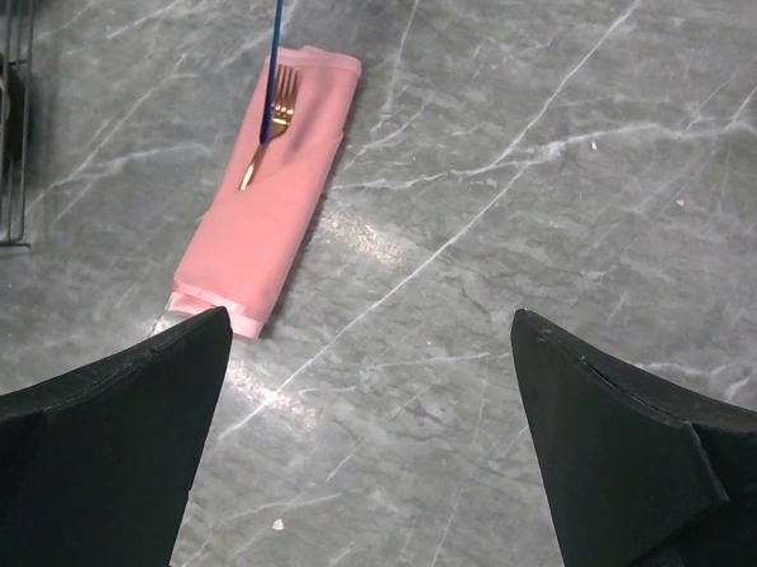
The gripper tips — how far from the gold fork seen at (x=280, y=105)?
about 321 millimeters
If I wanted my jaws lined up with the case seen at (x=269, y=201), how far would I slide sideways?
left by 91 millimeters
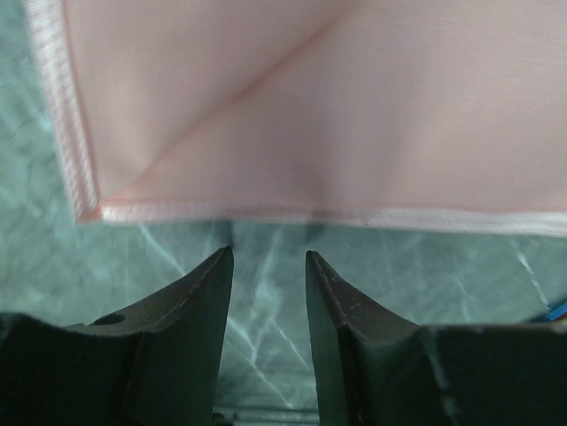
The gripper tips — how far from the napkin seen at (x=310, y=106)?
about 64 millimeters
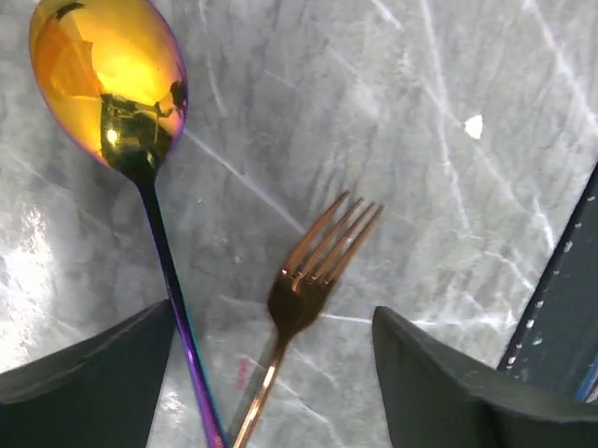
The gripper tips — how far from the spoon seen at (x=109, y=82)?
about 86 millimeters
